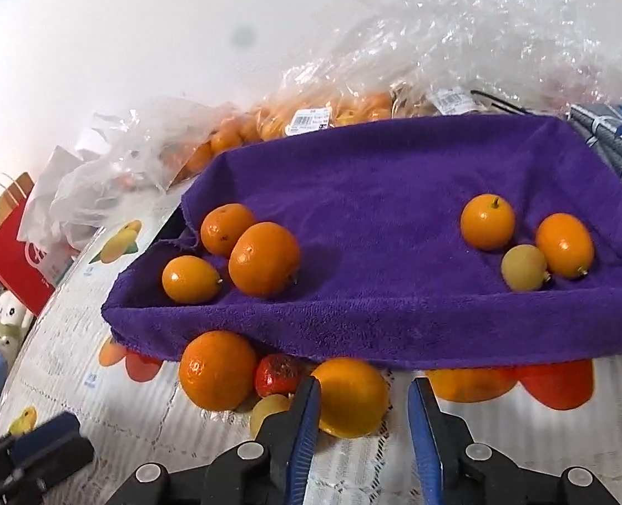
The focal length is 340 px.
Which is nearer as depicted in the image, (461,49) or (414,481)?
(414,481)

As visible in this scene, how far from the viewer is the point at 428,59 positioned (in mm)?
331

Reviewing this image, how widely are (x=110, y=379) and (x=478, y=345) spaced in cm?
23.6

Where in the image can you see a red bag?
(20, 250)

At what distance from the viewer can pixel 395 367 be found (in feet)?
0.48

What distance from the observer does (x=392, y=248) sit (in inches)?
8.02

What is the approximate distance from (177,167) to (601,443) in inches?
17.35

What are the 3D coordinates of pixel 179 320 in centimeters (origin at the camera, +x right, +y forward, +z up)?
(-7.1, 17.0, -3.4)

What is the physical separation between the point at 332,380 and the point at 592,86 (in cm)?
40.5

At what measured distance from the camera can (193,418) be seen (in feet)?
0.53

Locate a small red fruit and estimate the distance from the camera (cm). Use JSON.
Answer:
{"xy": [278, 373], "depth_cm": 14.5}

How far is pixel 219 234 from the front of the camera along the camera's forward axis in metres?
0.23

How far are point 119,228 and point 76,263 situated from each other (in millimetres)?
81

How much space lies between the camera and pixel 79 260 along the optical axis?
384 millimetres

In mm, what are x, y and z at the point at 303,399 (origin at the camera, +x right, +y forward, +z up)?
(-3, 100, -46)

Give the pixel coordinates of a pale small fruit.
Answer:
(262, 410)

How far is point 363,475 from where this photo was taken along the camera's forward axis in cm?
11.7

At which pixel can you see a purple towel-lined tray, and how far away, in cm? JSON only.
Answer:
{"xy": [392, 212], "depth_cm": 23.2}

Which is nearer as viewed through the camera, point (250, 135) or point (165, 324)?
point (165, 324)

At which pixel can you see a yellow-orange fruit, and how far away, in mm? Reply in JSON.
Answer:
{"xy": [353, 394], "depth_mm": 121}

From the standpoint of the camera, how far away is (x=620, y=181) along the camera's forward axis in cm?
14.4
